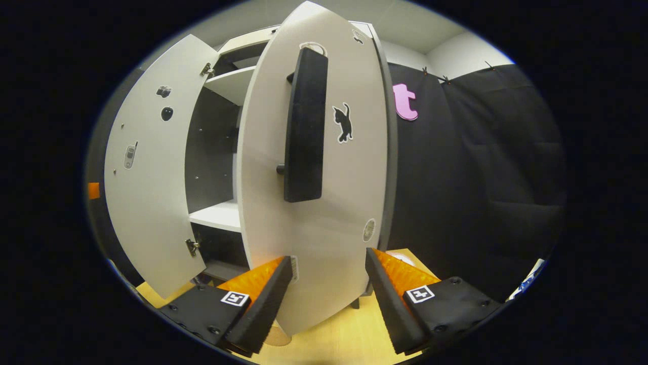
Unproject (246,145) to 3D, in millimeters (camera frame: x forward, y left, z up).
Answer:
(108, 59, 35)

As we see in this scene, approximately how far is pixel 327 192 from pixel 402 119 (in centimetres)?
84.6

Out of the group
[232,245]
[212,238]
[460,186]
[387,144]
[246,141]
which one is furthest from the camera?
[460,186]

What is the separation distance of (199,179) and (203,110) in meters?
0.244

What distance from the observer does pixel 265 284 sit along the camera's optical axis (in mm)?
87

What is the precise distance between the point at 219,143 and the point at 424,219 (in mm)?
1087

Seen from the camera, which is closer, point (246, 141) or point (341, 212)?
point (246, 141)

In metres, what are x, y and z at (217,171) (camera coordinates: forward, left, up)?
(0.476, 0.377, 0.059)

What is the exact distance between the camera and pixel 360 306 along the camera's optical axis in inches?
15.22

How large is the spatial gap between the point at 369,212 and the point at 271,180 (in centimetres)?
18.6

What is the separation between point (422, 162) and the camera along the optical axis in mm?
776

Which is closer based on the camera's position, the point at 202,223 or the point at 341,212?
the point at 341,212

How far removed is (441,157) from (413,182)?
0.900ft

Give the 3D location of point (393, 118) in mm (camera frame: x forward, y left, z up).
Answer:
(274, -137, 153)

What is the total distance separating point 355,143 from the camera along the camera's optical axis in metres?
0.213

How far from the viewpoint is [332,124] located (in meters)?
0.176

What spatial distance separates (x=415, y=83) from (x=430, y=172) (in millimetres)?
693

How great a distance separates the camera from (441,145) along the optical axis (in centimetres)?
76.2

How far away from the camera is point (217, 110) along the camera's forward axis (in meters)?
0.414

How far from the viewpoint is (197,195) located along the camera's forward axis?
372 millimetres

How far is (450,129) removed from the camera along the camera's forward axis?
748mm

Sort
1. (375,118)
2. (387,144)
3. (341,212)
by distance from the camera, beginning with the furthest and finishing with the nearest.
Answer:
(387,144) > (375,118) > (341,212)

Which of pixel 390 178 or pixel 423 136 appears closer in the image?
pixel 390 178
